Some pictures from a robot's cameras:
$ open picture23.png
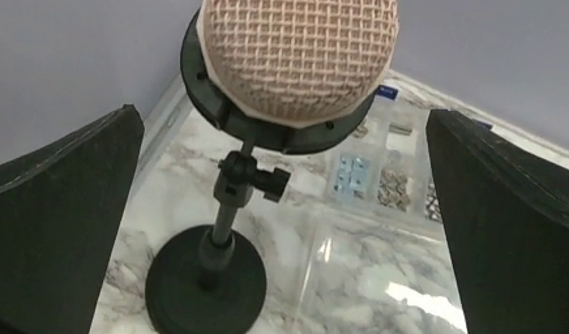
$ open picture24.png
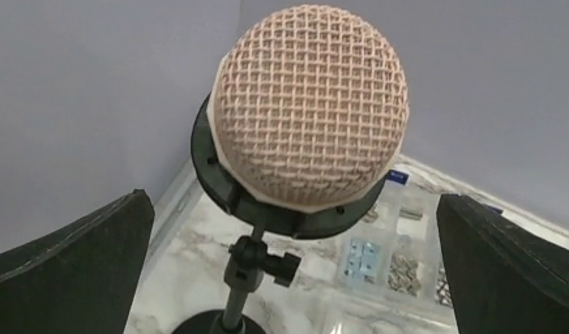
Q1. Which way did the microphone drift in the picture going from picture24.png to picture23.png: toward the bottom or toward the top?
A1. toward the top

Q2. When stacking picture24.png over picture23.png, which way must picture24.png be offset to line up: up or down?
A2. up

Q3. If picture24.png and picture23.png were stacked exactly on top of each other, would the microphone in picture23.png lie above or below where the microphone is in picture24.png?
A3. above

